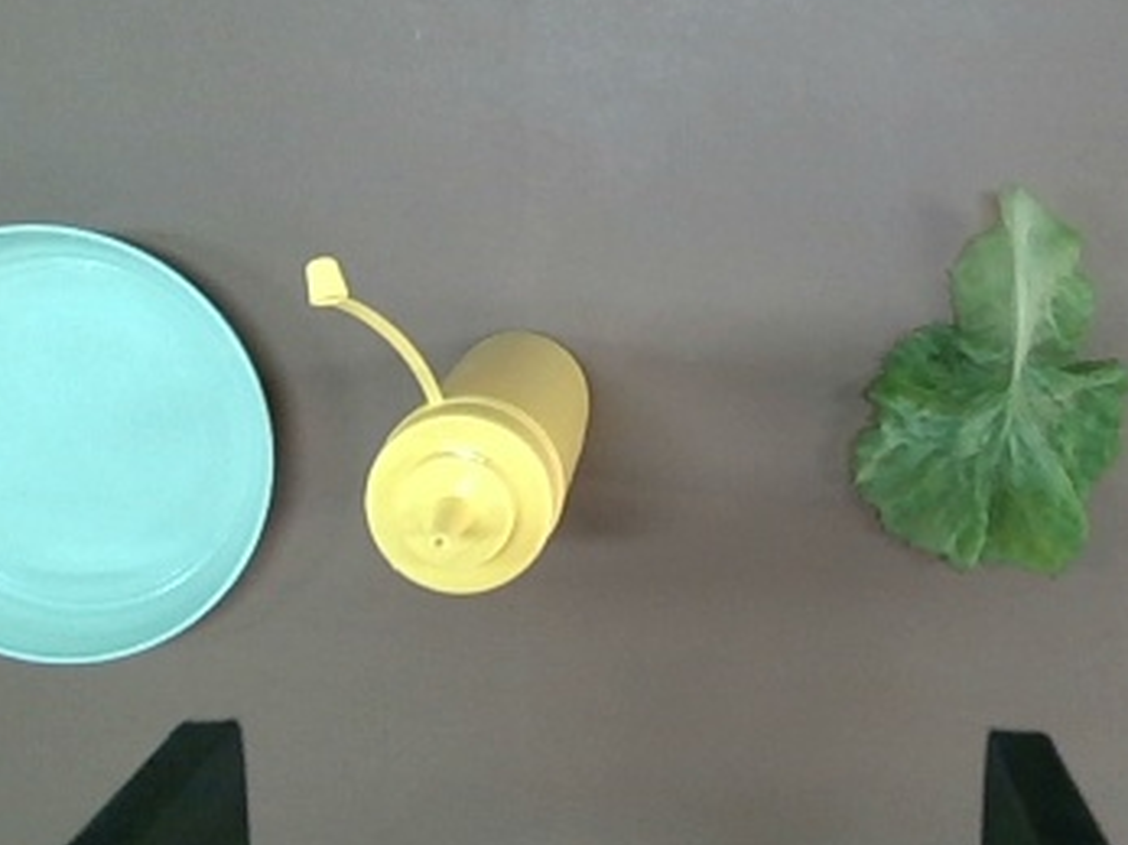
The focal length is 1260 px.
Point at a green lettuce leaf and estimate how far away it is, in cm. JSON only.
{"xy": [996, 446], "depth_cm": 55.6}
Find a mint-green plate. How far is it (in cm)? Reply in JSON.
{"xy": [43, 446], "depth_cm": 56.6}
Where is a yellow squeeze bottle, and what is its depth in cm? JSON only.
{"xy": [476, 463], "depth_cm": 39.6}
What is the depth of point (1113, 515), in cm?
57.4
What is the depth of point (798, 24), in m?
0.545
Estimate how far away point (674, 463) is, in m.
0.573
